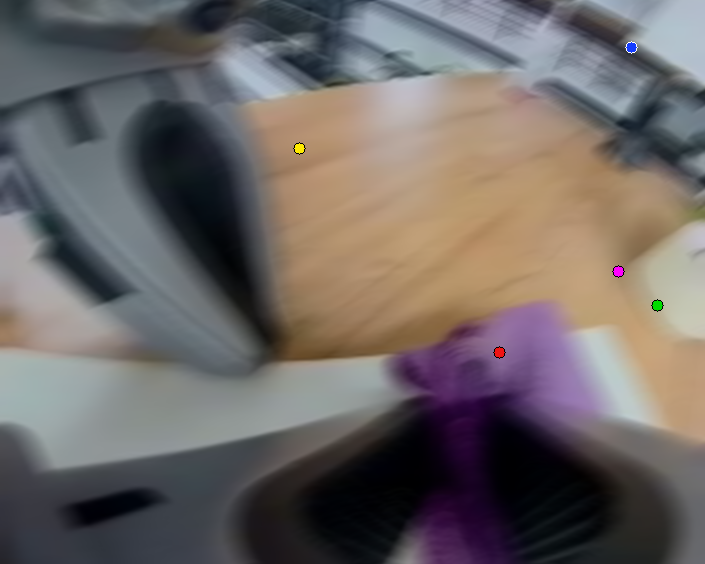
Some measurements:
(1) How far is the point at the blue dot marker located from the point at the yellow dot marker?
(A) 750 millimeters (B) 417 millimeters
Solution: A
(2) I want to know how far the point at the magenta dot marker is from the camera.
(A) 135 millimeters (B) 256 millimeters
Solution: B
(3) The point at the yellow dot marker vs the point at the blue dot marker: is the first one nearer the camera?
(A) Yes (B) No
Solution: A
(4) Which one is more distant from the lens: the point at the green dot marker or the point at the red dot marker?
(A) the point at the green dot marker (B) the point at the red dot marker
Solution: A
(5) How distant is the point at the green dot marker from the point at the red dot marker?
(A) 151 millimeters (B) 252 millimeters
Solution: B
